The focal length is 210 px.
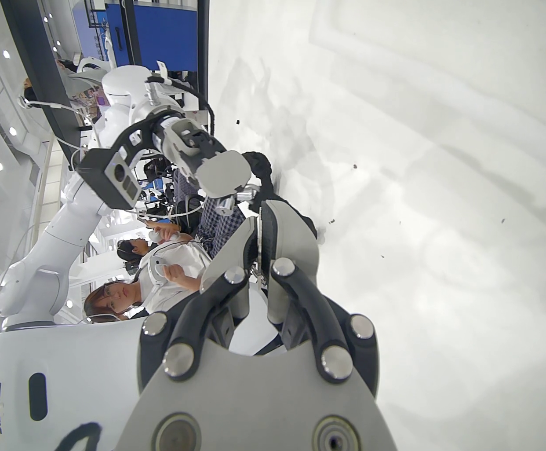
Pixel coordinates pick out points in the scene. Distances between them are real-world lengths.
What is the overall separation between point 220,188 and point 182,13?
179.3 cm

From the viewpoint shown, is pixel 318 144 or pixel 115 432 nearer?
pixel 318 144

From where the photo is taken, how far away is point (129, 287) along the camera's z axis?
1.048m

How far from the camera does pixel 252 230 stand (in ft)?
0.367

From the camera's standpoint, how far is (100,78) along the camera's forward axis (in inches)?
65.52

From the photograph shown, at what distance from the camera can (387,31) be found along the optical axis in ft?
0.446

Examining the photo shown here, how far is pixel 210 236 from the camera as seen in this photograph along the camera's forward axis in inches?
42.81

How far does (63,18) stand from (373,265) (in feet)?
20.860

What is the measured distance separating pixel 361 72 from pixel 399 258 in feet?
0.636

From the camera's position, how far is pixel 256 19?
284 mm

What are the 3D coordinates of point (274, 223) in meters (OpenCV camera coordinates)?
(0.000, -0.001, 0.104)

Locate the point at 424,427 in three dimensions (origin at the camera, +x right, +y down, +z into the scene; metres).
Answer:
(0.191, 0.255, 0.252)

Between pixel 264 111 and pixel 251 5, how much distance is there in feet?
0.501

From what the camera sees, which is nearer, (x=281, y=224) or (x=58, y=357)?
(x=281, y=224)

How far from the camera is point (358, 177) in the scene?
23.7 centimetres

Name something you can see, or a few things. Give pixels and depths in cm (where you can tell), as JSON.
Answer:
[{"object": "key", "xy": [258, 229], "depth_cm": 11.6}, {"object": "chrome cylinder", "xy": [245, 195], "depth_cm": 22.6}, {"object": "cable", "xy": [260, 164]}]

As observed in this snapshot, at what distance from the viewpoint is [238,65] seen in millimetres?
358

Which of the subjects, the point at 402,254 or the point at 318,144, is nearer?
the point at 402,254
